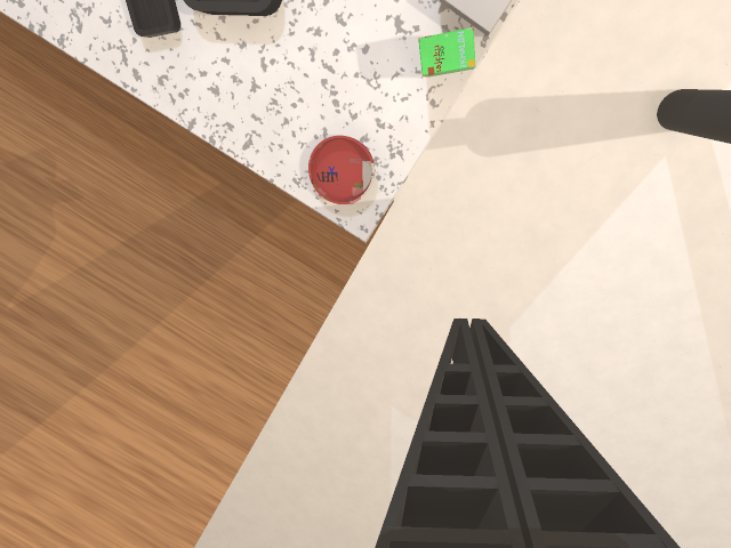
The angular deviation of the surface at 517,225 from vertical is 90 deg.
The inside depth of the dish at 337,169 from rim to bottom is 0.013 metres.
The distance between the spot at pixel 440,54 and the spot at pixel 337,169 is 0.167 metres.
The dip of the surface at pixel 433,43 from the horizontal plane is 0 deg.
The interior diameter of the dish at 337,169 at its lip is 0.068 metres.
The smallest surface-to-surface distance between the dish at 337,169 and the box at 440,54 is 0.089 metres.
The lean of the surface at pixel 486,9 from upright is 90 deg.
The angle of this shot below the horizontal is 64 deg.
